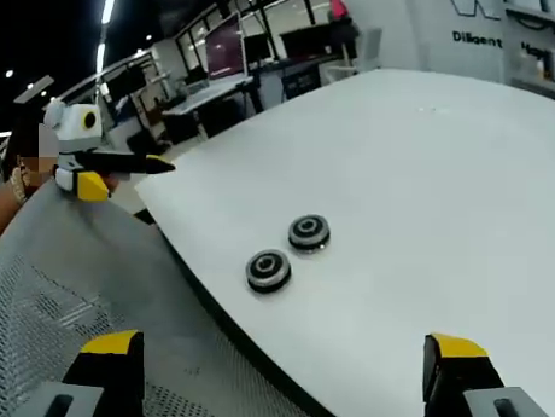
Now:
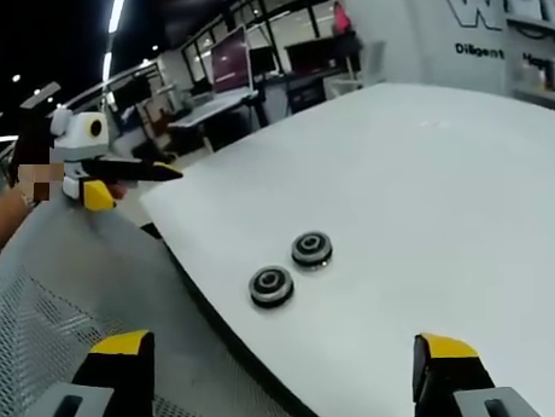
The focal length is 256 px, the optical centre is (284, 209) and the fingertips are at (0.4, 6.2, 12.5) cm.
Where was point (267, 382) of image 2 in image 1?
[266, 368]
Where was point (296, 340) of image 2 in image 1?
[294, 325]
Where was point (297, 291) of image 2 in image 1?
[294, 275]
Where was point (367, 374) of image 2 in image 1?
[368, 361]
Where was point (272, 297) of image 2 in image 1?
[268, 282]
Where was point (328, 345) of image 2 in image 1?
[327, 330]
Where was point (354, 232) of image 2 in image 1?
[352, 218]
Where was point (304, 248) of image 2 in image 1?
[301, 231]
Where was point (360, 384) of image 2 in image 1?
[361, 372]
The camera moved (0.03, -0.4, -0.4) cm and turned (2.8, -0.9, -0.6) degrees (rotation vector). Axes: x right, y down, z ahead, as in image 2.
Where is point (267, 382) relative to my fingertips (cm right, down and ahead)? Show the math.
In image 1: (266, 368)
Lens distortion: too large to triangulate
Estimated depth ≈ 17.9 cm
Right of the camera ≈ -1.4 cm
Down from the camera ≈ 14.5 cm
From the fingertips = (right, down, depth) − fingertips = (-1.4, 14.5, 17.9) − (0.4, 6.2, 12.5) = (-1.8, 8.3, 5.4) cm
Between the fingers? no
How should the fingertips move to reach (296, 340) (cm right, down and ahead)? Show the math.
In image 1: (294, 325)
Lens distortion: too large to triangulate
Estimated depth ≈ 19.9 cm
Right of the camera ≈ 1.0 cm
Down from the camera ≈ 11.2 cm
From the fingertips = (right, down, depth) − fingertips = (1.0, 11.2, 19.9) − (0.4, 6.2, 12.5) = (0.6, 5.0, 7.4) cm
Between the fingers? no
